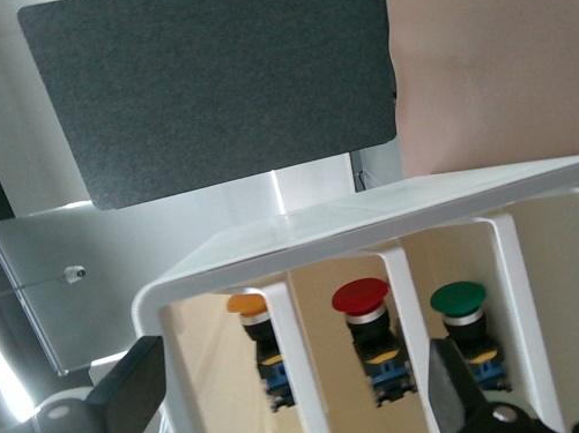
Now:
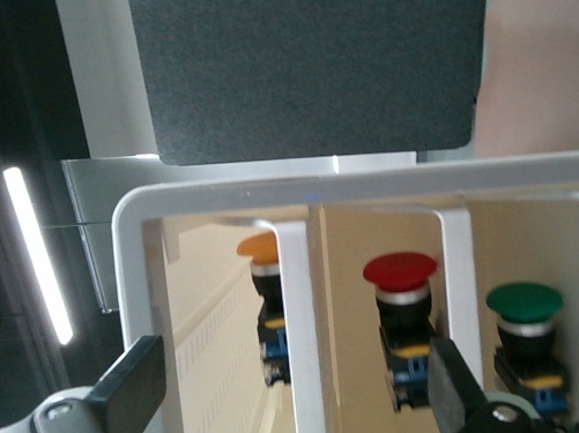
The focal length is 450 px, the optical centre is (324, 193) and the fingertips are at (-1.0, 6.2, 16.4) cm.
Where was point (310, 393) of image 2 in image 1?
[313, 409]
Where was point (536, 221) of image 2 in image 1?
[454, 237]
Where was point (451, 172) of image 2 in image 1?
[383, 225]
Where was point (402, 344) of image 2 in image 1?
[374, 353]
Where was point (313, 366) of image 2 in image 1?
[310, 387]
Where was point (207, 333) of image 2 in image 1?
[213, 379]
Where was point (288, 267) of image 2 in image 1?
[278, 318]
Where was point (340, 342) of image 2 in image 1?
[322, 359]
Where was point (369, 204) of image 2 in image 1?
[328, 259]
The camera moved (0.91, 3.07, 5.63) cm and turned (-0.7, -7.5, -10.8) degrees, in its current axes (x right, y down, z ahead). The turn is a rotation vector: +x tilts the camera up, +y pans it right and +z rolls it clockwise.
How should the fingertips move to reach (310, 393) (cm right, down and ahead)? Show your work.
In image 1: (313, 409)
Lens distortion: small
Without the rotation = (313, 409) rotated by (0.7, 7.5, 10.8) degrees = (332, 402)
Parallax in x = 332 - 310 = 22 px
Pixels from centre = 332 - 324 = 8 px
Depth = (focal length * move right - pixels from centre * move ahead) / parallax = (450 * 0.91 - 8 * 5.63) / 22 = (409.5 - 45.04) / 22 = 364.46 / 22 = 16.6 cm
Right of the camera = (x - centre x) * depth / focal length = (310 - 324) * 16.6 / 450 = -0.5 cm
Down from the camera = (y - centre y) * depth / focal length = (393 - 193) * 16.6 / 450 = 7.4 cm
From the fingertips = (right, down, depth) - fingertips = (-0.5, 7.4, 16.6) - (-1.0, 6.2, 16.4) = (0.5, 1.2, 0.2) cm
Between the fingers? maybe
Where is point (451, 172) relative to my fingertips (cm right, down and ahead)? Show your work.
In image 1: (383, 225)
Lens distortion: small
Without the rotation = (383, 225) rotated by (0.7, 7.5, 10.8) degrees = (437, 237)
Parallax in y = 237 - 172 = 65 px
Pixels from centre = 237 - 193 = 44 px
Depth = (focal length * move down - pixels from centre * move ahead) / parallax = (450 * 3.07 - 44 * 5.63) / 65 = (1381.5 - 247.72) / 65 = 1133.78 / 65 = 17.4 cm
Right of the camera = (x - centre x) * depth / focal length = (451 - 324) * 17.4 / 450 = 4.9 cm
Down from the camera = (y - centre y) * depth / focal length = (172 - 193) * 17.4 / 450 = -0.8 cm
From the fingertips = (right, down, depth) - fingertips = (4.9, -0.8, 17.4) - (-1.0, 6.2, 16.4) = (5.9, -7.0, 1.0) cm
Between the fingers? no
